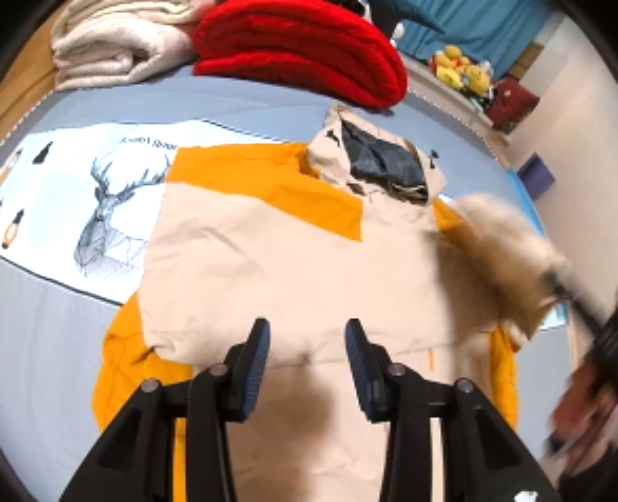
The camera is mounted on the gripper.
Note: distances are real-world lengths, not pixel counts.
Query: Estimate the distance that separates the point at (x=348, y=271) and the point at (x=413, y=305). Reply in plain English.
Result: Approximately 101mm.
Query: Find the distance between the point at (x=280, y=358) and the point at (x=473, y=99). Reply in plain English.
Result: That's roughly 1509mm.
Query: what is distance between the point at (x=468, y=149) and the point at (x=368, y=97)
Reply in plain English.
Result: Best guess: 562mm.
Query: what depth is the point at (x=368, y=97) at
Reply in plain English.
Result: I'd say 509mm.
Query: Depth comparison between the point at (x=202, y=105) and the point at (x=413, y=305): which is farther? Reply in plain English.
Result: The point at (x=202, y=105) is the farther one.
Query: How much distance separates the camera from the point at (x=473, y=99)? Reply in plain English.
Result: 838mm.
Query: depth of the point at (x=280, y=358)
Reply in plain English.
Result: Roughly 209mm from the viewpoint.
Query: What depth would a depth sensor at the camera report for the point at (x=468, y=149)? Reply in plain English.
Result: Depth: 742mm.
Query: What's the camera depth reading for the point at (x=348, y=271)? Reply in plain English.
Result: It's 271mm away.
